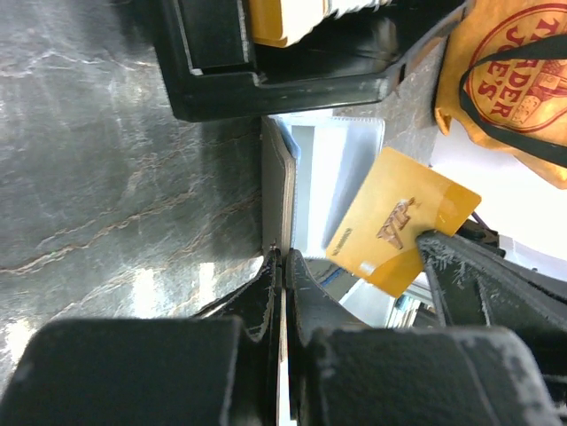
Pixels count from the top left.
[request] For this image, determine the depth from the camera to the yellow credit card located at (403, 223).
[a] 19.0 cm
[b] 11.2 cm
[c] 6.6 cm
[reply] a
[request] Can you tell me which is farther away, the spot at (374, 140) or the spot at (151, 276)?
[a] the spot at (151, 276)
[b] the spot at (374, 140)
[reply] b
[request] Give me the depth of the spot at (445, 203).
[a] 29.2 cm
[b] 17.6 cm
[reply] b
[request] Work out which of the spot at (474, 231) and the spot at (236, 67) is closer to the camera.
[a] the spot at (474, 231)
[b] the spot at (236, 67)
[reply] b
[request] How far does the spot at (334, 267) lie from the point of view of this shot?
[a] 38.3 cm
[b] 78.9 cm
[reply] a
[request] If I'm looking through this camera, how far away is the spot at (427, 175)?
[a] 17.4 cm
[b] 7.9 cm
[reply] a
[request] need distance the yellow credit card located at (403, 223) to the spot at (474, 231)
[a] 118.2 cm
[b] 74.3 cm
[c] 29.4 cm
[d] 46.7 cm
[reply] c
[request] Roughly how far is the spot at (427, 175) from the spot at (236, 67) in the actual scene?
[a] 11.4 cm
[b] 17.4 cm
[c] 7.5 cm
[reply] a
